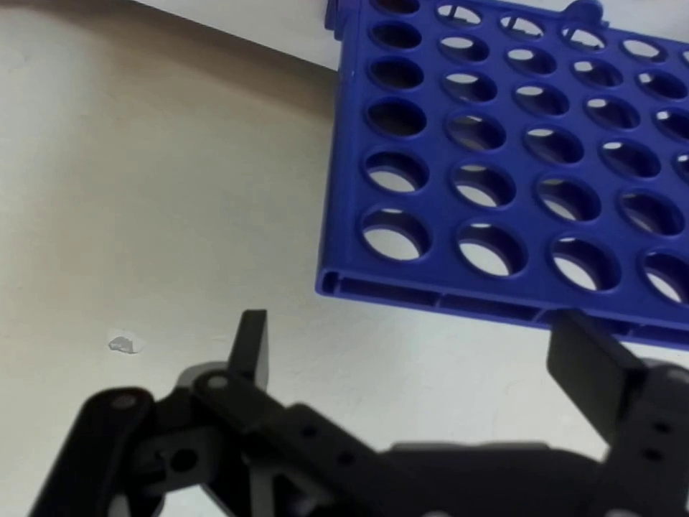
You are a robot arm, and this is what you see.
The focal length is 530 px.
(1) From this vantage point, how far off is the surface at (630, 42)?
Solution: 307 millimeters
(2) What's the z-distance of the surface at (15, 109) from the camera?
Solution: 321 millimeters
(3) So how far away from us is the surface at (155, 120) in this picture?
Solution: 360 millimeters
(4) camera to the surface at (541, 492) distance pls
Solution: 87 millimeters
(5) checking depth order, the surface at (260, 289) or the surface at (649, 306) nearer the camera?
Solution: The surface at (649, 306)
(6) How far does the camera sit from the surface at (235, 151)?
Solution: 372 millimeters
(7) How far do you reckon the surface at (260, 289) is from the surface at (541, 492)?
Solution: 248 millimeters
